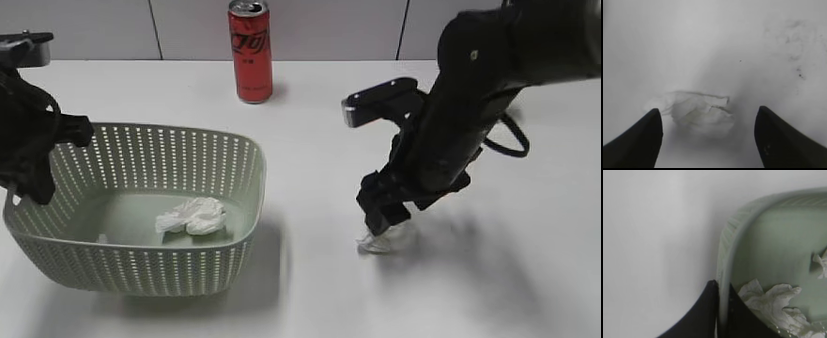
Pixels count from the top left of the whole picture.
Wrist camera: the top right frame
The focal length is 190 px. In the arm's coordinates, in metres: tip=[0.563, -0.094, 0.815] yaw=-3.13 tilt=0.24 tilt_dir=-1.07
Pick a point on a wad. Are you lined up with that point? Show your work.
Wad: at (698, 115)
Spot straight below the gripper: (712, 108)
Offset right in the image ≈ -0.011 m
Offset up in the image ≈ -0.007 m
Image right, in the arm's axes = (cos(yaw), sin(yaw)) = (cos(-3.13), sin(-3.13)) = (-1.000, -0.012)
Image up, in the arm's axes = (-sin(yaw), cos(yaw)) = (0.012, -1.000)
Move = offset right * image right + offset up * image up = -0.011 * (-1.000, -0.012) + (-0.007) * (0.012, -1.000) = (0.011, 0.007) m
Target = tip + move = (0.563, -0.094) + (0.011, 0.007) = (0.574, -0.087) m
Distance to move = sqrt(0.011^2 + 0.007^2) = 0.013 m
Lined up (within 0.02 m)? 0.013 < 0.02, so yes
